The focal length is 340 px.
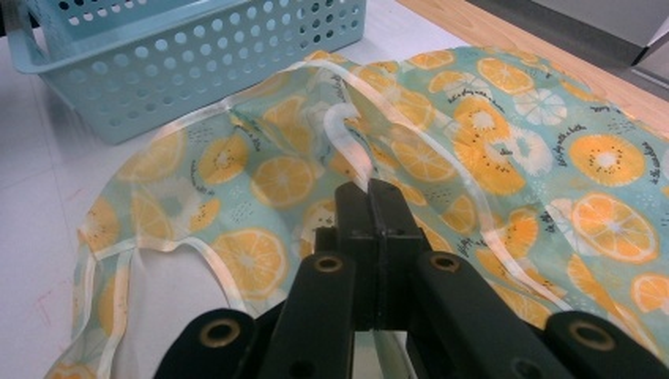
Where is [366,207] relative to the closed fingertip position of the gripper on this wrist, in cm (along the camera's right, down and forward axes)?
(0.1, -0.1, -1.3)

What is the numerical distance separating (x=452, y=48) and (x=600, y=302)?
0.241m

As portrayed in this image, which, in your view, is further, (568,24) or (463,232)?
(568,24)

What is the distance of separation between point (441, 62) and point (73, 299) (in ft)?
1.090

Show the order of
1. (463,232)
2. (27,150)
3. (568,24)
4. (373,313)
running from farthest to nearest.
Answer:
1. (568,24)
2. (27,150)
3. (463,232)
4. (373,313)

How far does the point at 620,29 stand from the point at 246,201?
66.22 inches

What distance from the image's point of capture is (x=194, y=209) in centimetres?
24.3

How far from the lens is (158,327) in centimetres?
20.3

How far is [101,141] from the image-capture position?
11.63 inches

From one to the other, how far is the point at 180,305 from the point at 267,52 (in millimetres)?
222

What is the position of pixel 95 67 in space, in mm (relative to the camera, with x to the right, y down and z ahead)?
(-166, -85, 238)

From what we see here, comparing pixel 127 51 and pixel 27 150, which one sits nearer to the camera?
pixel 127 51

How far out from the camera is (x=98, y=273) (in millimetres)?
224

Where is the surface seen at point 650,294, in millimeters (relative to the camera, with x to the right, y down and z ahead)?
(185, 62, 199)

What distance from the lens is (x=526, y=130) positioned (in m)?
0.275

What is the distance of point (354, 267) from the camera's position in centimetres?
7.1

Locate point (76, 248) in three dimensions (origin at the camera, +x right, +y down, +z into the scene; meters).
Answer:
(-0.179, 0.041, 0.236)

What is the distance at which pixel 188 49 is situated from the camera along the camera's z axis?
0.876 feet

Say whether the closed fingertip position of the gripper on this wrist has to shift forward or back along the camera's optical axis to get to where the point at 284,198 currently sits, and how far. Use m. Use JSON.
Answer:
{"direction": "forward", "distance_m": 0.128}

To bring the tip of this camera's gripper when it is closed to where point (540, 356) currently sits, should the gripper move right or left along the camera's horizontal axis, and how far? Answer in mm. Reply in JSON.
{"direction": "right", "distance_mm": 21}

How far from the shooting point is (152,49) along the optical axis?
0.824ft

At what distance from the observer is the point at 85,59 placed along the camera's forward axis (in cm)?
22.9

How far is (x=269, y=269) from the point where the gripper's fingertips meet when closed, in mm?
126

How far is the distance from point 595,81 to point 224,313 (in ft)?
1.395

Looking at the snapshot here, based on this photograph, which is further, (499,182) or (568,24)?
(568,24)

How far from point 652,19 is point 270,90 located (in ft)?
5.382

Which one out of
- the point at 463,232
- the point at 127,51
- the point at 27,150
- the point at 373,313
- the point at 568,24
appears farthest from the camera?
the point at 568,24
